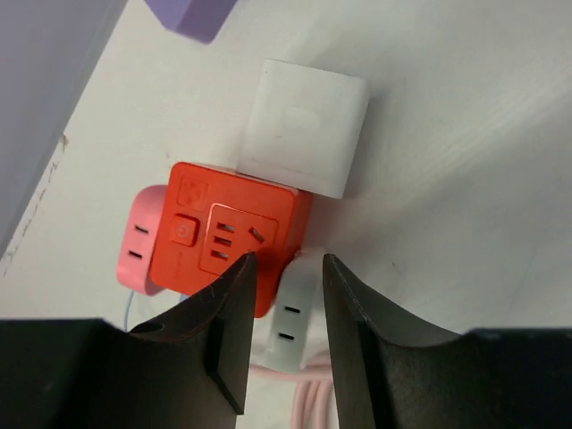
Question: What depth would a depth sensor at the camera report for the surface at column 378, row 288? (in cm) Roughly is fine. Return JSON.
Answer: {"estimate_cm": 20}

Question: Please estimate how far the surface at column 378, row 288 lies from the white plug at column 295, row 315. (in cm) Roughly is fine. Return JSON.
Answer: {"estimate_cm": 7}

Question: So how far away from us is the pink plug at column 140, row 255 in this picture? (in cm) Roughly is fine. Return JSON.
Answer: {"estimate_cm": 17}

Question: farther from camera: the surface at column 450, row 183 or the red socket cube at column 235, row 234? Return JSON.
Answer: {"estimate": "surface at column 450, row 183"}

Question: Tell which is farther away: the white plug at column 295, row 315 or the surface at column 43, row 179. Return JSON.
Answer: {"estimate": "surface at column 43, row 179"}

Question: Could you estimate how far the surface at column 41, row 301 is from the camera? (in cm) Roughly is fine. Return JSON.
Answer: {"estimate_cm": 44}

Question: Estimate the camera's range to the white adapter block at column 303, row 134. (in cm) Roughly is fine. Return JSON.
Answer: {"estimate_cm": 15}

